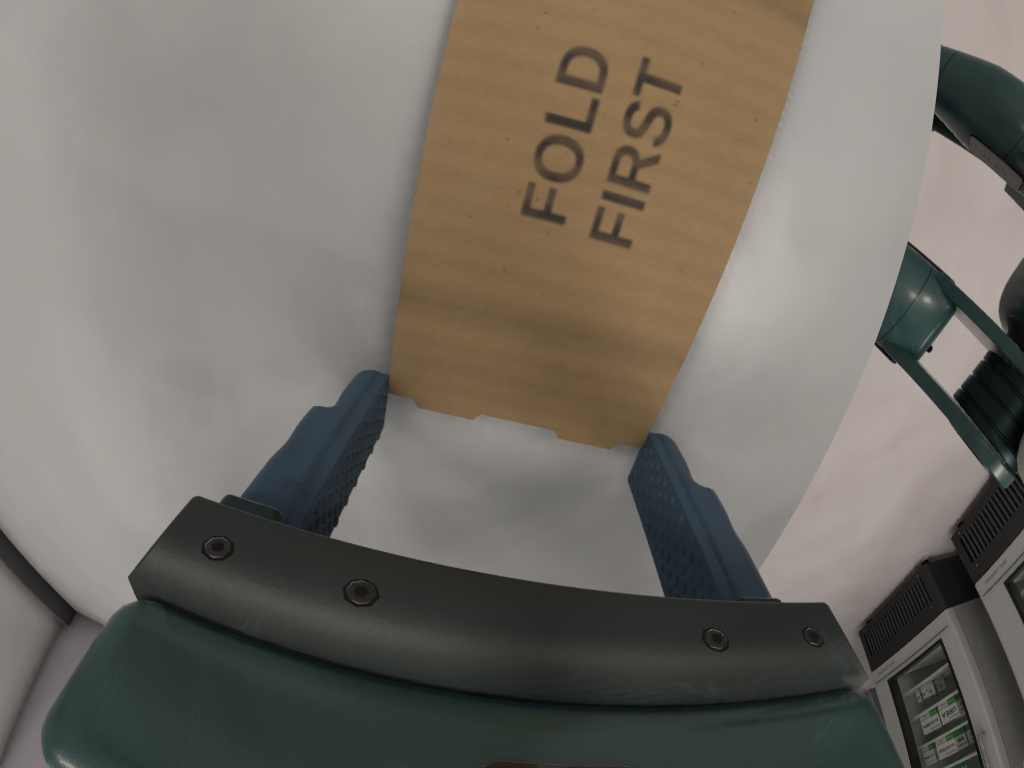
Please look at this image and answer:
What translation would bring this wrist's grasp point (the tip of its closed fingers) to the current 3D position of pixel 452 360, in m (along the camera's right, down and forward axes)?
(-0.018, -0.022, -0.014)

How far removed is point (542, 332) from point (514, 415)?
3.0cm

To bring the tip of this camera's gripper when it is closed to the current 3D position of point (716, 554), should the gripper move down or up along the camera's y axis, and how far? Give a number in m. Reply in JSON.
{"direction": "down", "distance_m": 0.024}

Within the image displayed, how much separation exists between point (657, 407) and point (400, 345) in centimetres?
8.0

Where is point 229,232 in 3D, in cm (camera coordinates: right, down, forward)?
(-8.9, -4.7, 12.6)

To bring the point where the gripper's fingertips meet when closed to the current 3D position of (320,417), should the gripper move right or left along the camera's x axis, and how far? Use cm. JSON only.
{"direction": "left", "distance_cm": 4.8}

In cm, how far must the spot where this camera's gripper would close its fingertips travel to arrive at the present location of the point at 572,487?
4.3

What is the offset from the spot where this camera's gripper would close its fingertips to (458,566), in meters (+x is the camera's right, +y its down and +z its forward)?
(-0.027, 0.073, 0.064)

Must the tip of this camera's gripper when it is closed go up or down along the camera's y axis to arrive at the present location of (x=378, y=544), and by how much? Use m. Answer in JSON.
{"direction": "down", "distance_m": 0.061}

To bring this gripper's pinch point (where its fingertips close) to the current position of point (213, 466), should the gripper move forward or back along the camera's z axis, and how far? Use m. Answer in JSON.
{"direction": "forward", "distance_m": 0.038}

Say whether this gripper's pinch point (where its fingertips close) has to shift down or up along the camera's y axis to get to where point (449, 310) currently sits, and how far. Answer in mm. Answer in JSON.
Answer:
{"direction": "up", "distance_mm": 35}

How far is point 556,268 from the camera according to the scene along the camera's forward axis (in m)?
0.121

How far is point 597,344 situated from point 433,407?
54 millimetres

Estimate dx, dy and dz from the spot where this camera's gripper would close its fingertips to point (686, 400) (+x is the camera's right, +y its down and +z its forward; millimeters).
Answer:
(58, -9, 0)

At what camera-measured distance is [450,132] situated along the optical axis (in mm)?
103

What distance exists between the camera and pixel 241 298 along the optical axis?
0.456 feet

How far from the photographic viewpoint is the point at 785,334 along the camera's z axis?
5.32 inches

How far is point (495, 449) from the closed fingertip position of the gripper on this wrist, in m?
0.021

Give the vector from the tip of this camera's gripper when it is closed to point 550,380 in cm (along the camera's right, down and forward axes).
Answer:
(1.0, -1.6, -1.2)

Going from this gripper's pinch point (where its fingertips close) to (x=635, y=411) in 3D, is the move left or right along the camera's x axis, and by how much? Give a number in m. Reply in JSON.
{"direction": "right", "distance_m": 0.037}
